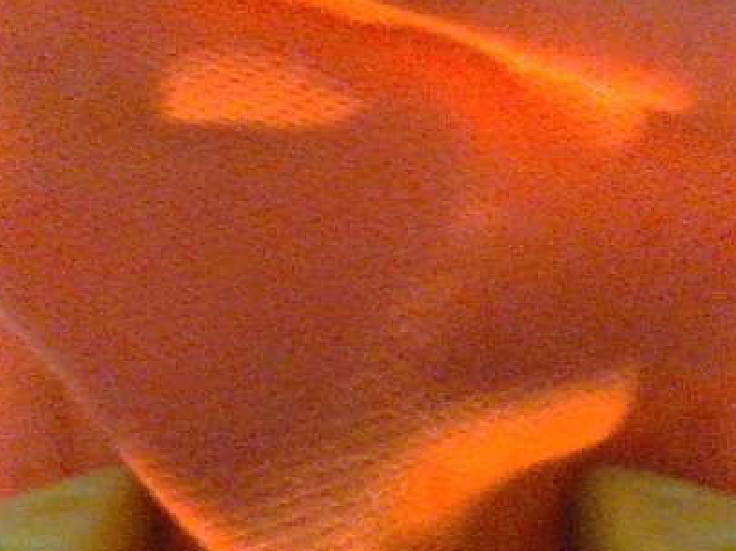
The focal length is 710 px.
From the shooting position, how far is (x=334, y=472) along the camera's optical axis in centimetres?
7.1

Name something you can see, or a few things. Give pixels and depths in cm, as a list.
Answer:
- orange t-shirt (368,158): 7.8 cm

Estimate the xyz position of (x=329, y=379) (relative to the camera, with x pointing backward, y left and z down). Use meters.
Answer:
(-0.073, 0.004, 0.011)

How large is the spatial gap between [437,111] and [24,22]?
0.05 meters

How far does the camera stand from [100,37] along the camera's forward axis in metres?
0.08

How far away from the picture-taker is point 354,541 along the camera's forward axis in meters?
0.07

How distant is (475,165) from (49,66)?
0.05m

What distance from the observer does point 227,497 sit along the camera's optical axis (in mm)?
69

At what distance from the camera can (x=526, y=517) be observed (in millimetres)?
82

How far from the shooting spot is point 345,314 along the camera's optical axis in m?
0.07

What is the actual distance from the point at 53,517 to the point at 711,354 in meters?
0.08

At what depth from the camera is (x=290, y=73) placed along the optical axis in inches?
3.10

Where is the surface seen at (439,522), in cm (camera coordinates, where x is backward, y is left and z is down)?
(-7.4, -0.7, 2.5)

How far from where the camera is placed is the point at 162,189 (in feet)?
0.24

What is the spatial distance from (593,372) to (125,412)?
0.160 ft
